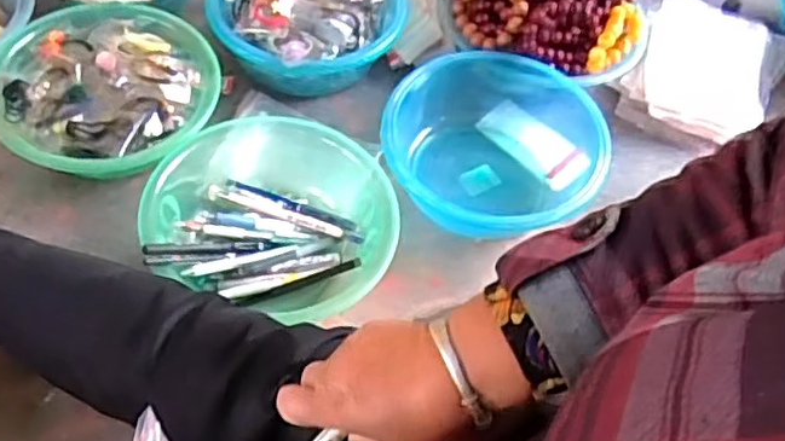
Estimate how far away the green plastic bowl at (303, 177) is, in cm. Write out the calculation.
Edge pixels: (162, 162), (383, 279)
Physical size ≈ 25.1 cm
Size in pixels = √((383 - 162)² + (279 - 162)²) = 250 px
Focal length ≈ 760 px
Distance = focal length · physical size / size in pixels = 760 · 25.1 / 250 = 76.3 cm
